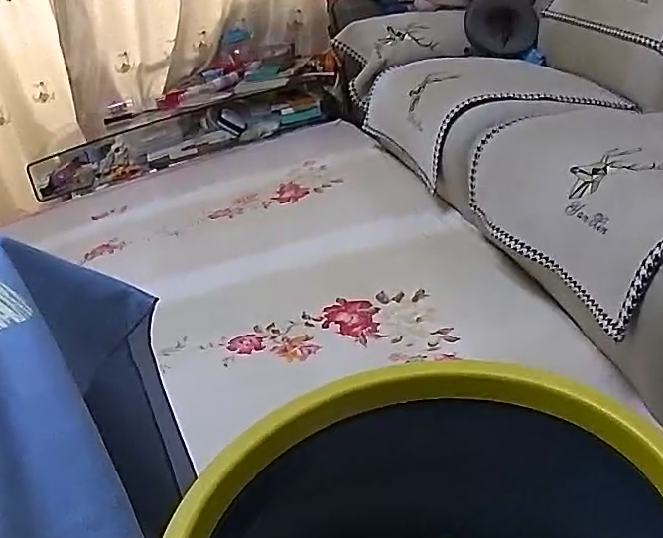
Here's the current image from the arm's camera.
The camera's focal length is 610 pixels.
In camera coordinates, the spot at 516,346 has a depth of 1.05 meters.
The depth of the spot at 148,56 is 2.59 meters.
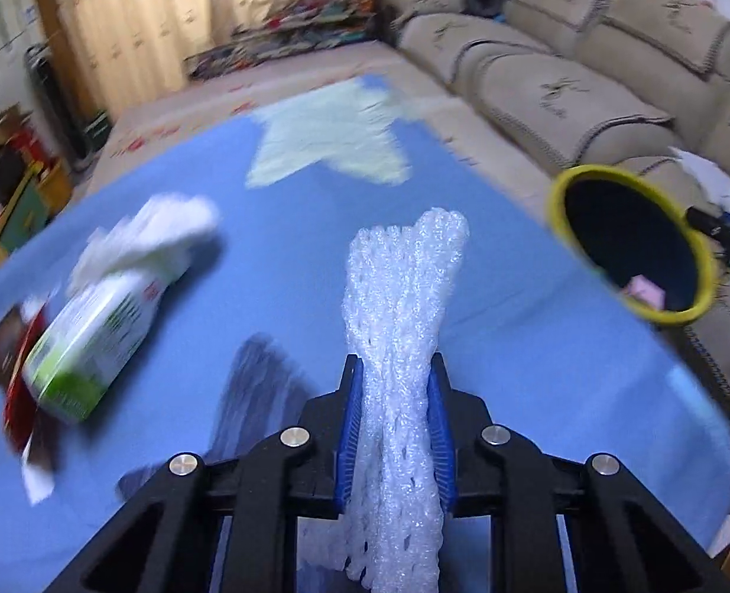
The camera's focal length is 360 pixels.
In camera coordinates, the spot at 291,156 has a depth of 0.32 meters.
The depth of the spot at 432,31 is 1.40 meters.
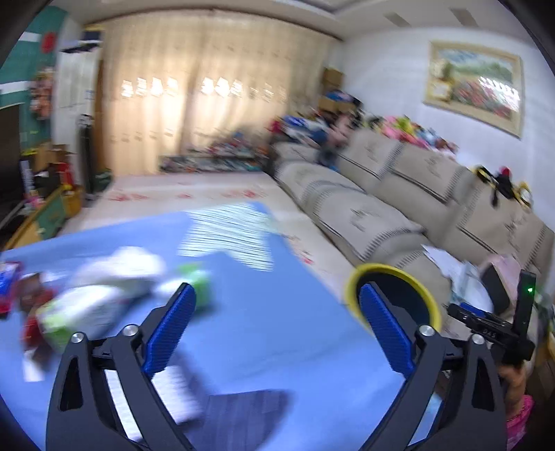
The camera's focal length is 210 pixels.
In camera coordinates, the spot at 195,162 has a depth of 2.30 meters.
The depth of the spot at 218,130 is 2.49 meters.
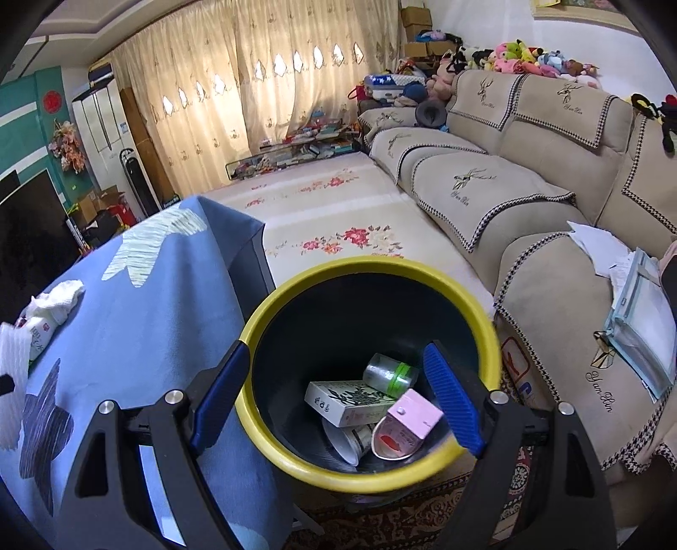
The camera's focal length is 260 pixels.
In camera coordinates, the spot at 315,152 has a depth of 2.20 meters.
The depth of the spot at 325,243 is 1.19 meters.
